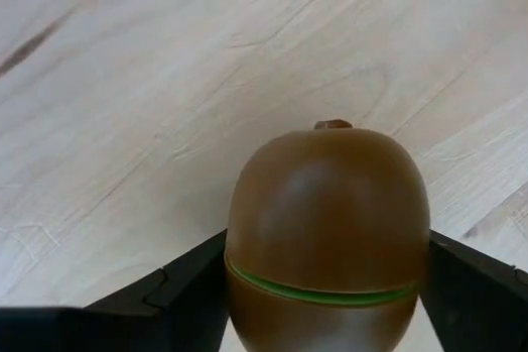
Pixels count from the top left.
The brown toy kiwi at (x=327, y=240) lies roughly 48 mm from the fingertips.
